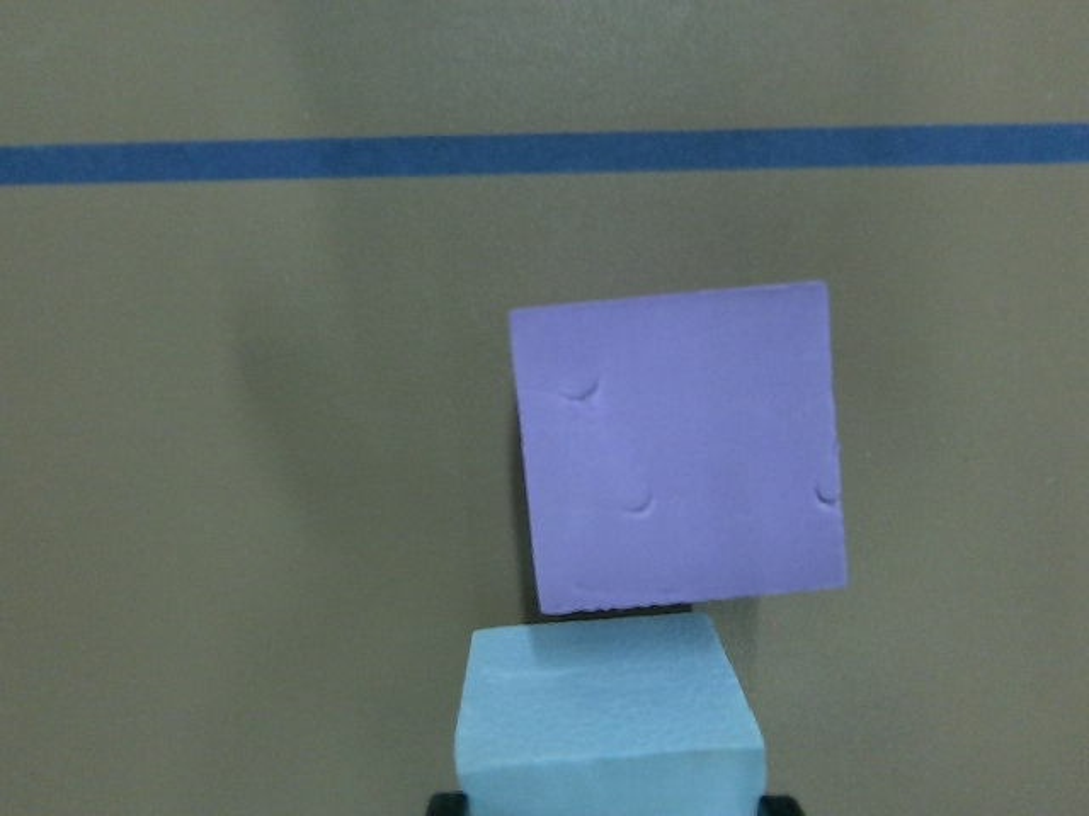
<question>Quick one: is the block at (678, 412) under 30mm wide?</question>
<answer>No</answer>
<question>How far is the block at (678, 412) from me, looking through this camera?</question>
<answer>Approx. 152mm</answer>
